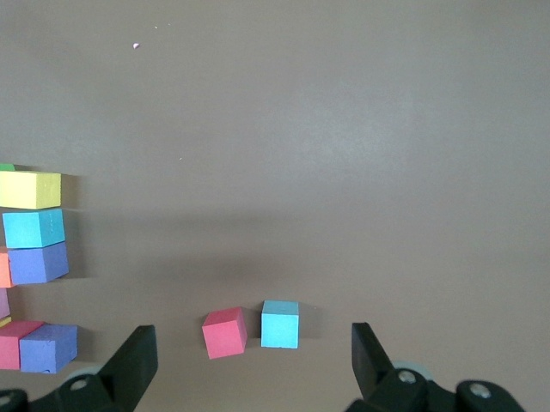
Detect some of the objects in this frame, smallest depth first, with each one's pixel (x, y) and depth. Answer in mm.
1. yellow block: [18, 189], 528 mm
2. light blue cube: [41, 228], 540 mm
3. purple block: [37, 265], 545 mm
4. orange block: [5, 274], 547 mm
5. light blue cube: [280, 319], 549 mm
6. pink cube: [224, 333], 552 mm
7. purple block: [49, 348], 561 mm
8. green block: [3, 166], 573 mm

